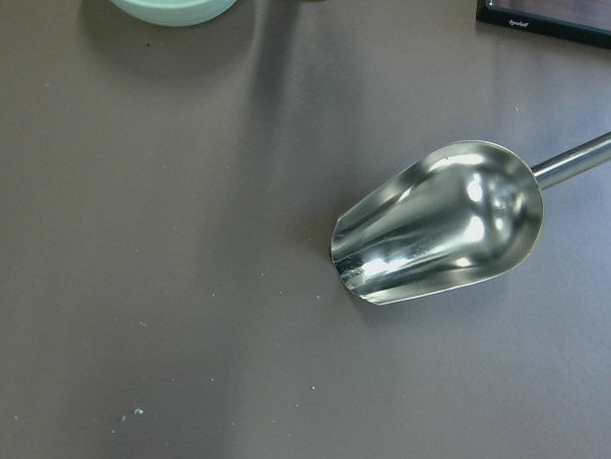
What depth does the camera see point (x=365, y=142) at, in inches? 14.3in
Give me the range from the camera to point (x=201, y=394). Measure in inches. 12.6in
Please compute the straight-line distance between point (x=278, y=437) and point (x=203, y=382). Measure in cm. 6.4cm
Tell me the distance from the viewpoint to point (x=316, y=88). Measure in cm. 36.9cm
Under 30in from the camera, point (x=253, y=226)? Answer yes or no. Yes
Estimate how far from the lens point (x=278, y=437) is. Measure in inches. 12.6in
